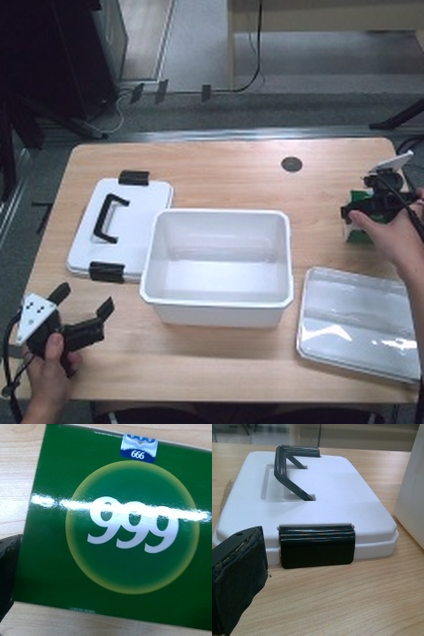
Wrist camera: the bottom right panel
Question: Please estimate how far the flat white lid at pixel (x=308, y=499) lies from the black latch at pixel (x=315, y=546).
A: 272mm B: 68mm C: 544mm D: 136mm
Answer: B: 68mm

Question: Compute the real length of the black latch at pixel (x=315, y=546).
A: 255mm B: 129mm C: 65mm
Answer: C: 65mm

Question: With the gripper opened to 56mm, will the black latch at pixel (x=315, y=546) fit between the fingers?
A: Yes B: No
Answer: A: Yes

